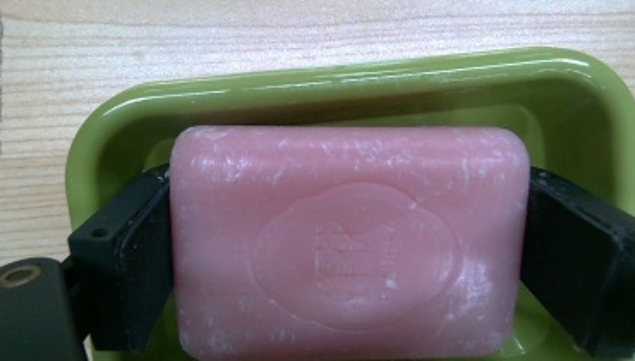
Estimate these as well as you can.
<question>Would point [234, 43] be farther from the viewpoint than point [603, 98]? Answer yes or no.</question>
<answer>Yes.</answer>
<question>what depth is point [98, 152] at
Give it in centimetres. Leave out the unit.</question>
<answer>8.0</answer>
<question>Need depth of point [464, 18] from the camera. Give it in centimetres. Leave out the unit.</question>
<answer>11.5</answer>
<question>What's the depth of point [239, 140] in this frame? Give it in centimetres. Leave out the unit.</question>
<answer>7.3</answer>
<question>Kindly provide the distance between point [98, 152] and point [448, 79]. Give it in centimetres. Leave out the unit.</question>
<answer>7.9</answer>
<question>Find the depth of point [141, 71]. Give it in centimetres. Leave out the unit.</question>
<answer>11.1</answer>
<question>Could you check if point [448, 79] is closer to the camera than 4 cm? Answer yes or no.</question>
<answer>No.</answer>
